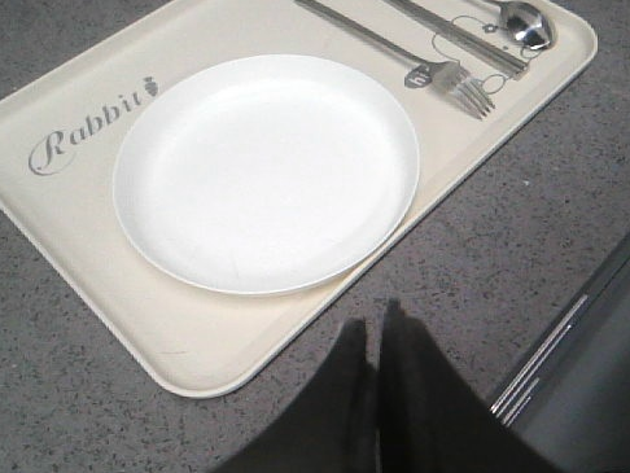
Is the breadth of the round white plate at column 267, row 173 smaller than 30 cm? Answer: Yes.
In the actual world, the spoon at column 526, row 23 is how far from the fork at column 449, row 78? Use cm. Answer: 7.7 cm.
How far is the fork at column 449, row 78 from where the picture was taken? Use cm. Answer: 45.0 cm.
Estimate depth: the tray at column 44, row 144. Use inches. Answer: 16.5 in.
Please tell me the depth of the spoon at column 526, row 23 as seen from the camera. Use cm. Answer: 47.1 cm.
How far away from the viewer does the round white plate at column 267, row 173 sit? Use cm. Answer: 40.1 cm.
